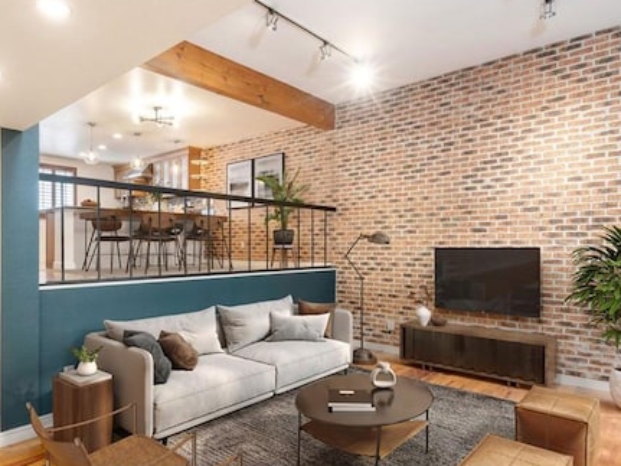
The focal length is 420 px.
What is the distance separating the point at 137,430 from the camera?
2749mm

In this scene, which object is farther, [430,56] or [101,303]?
[430,56]

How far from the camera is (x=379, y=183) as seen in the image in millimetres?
6032

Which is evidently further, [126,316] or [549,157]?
[549,157]

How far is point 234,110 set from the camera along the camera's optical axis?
21.0ft

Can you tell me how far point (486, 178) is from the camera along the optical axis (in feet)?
17.1

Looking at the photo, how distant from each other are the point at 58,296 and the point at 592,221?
16.7 feet

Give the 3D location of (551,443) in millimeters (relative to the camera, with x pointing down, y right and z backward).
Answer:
(1367, 1539, -2807)

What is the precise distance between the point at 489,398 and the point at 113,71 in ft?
13.6

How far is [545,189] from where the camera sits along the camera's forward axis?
15.9ft

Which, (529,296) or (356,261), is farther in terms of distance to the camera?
(356,261)

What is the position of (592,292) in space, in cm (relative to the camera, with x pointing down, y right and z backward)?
(56, 260, -416)

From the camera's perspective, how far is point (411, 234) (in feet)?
18.7

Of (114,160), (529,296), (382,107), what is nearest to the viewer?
(529,296)

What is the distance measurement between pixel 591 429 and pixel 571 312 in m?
2.15

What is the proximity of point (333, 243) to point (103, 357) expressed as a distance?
4.10 m

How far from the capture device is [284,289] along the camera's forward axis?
541 cm

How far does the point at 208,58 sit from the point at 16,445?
13.2 feet

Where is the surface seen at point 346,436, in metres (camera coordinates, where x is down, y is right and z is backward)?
(1.35, 0.23, -2.73)

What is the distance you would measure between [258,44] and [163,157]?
572 cm

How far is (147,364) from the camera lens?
274cm

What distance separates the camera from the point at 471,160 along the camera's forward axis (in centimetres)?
531

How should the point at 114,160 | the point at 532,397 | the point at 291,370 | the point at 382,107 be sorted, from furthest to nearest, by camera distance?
1. the point at 114,160
2. the point at 382,107
3. the point at 291,370
4. the point at 532,397
